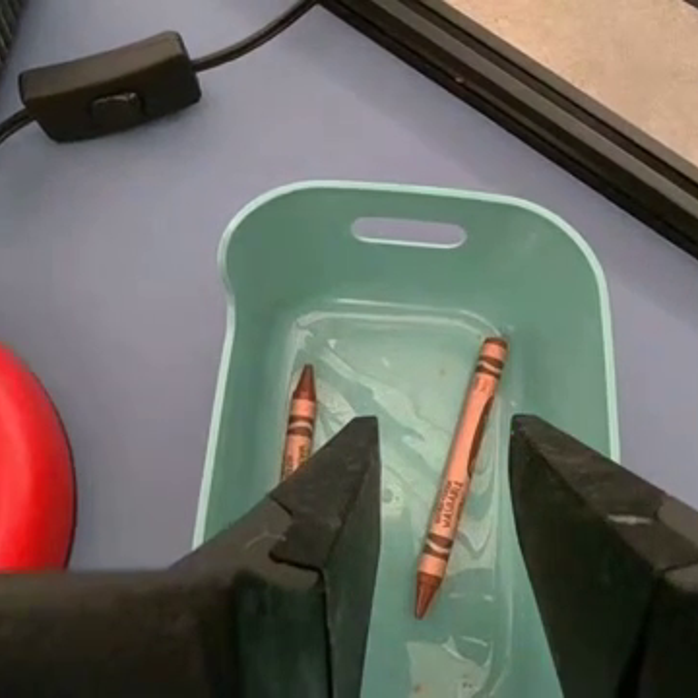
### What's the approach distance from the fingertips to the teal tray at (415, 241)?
Still 4.1 in.

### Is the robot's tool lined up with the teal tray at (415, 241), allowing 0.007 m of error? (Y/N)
N

